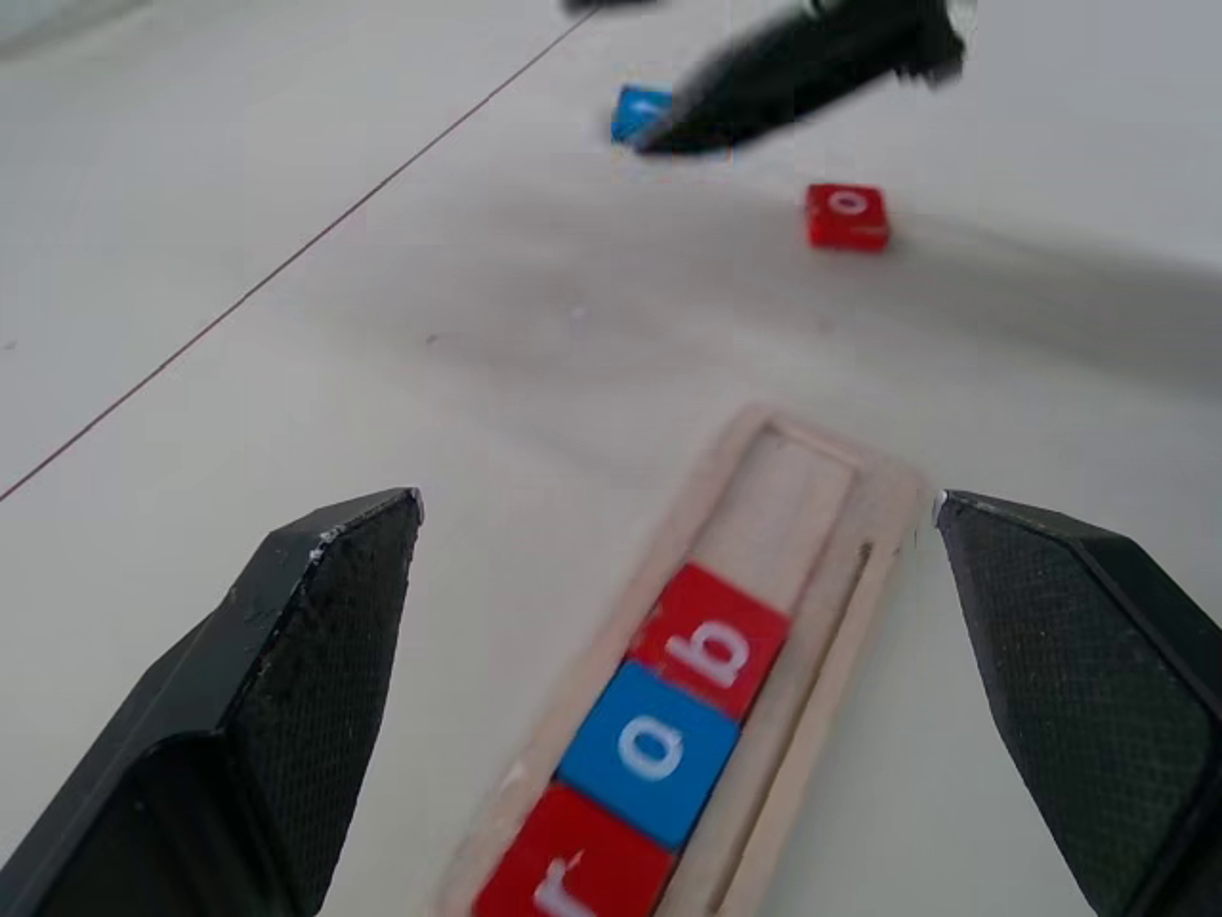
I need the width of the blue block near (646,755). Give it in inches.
1.2

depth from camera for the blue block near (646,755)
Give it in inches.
6.5

